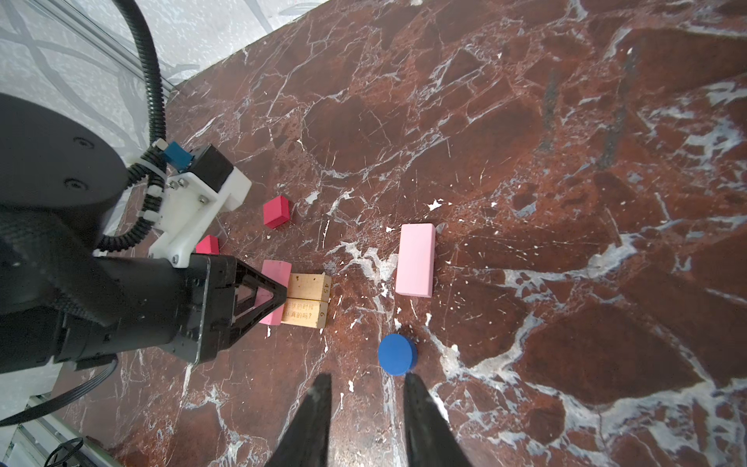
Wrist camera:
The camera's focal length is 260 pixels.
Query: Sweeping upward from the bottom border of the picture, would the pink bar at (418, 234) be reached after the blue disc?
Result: Yes.
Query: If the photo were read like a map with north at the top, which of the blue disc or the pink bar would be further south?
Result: The blue disc.
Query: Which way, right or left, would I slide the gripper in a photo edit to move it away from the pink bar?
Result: Left.
